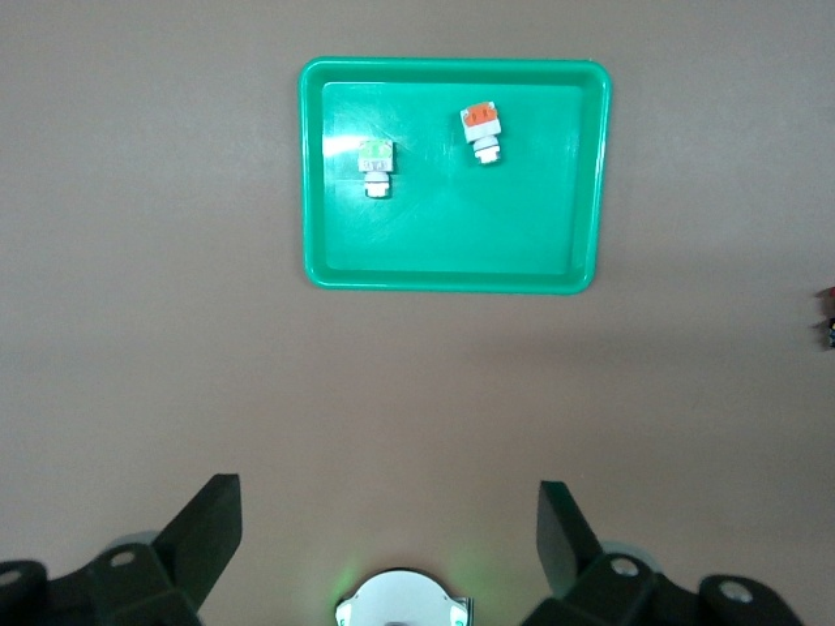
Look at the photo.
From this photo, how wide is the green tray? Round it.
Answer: ~33 cm
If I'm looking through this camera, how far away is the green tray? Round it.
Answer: ~60 cm
